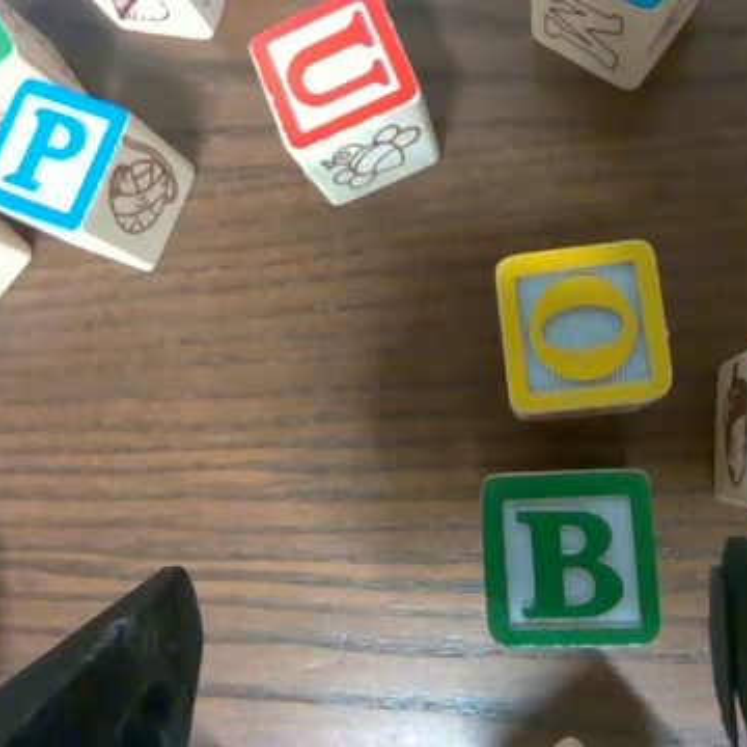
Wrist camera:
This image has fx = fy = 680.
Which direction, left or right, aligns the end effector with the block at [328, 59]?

left

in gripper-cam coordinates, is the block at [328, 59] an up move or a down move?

up

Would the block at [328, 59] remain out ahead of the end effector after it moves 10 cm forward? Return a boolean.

False

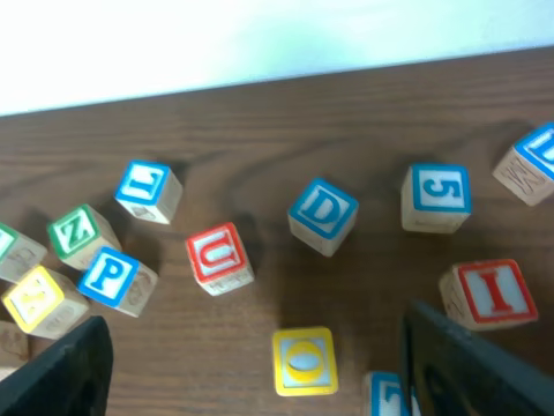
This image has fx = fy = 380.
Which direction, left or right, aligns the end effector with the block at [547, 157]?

right

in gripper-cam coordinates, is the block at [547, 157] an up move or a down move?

up

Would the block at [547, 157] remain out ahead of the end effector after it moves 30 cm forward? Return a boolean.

False

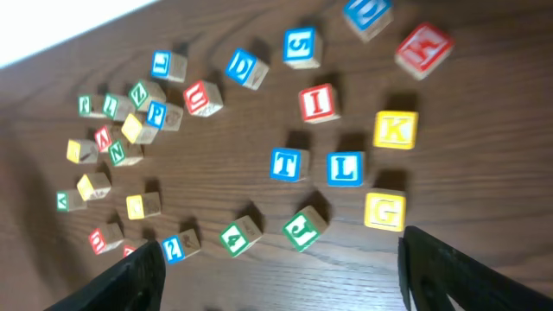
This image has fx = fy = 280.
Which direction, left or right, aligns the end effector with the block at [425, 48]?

right

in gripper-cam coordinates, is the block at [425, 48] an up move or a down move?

up

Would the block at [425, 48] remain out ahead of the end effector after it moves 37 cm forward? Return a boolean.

False

